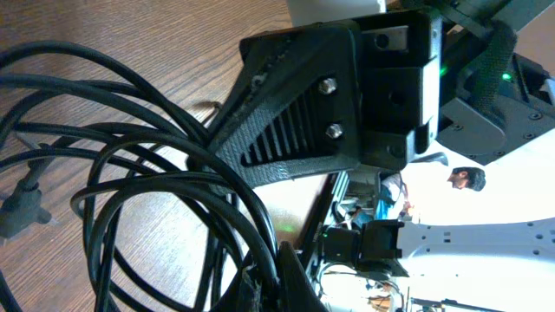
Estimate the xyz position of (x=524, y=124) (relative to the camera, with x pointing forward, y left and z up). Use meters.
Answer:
(0.186, -0.164, 0.022)

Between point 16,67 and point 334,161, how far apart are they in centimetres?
19.8

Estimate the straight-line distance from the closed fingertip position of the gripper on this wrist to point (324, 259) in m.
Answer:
0.424

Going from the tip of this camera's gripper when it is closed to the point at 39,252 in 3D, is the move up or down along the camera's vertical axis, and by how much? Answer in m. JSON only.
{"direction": "down", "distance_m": 0.028}

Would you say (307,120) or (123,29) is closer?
(307,120)

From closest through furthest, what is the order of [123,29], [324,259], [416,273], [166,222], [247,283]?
[247,283] < [123,29] < [166,222] < [416,273] < [324,259]

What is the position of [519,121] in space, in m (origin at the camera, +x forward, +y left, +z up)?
(0.186, -0.161, 0.023)

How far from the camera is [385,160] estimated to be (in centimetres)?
13.1

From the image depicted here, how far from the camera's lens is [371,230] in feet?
1.486

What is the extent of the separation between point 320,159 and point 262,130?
0.031m

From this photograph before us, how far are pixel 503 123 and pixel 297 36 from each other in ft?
0.536

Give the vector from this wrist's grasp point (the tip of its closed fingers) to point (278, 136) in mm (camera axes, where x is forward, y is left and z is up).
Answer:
(20, -1, 42)

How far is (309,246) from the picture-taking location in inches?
18.86

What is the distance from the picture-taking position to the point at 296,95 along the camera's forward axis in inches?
4.32

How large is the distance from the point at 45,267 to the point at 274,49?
0.656ft

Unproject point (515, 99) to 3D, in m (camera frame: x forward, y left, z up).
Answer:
(0.179, -0.152, 0.037)

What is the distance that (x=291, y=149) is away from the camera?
12.0cm

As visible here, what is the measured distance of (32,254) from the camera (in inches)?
6.91

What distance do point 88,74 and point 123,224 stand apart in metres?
0.117

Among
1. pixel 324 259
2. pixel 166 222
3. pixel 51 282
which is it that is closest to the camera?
pixel 51 282

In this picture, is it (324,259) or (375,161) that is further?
(324,259)

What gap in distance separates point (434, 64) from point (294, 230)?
383mm

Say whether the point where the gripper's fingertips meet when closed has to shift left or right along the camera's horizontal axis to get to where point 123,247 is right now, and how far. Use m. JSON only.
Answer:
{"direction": "left", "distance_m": 0.123}

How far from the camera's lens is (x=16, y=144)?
17.0 centimetres

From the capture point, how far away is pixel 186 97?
280 mm

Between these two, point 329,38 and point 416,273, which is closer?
point 329,38

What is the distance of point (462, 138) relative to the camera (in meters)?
0.195
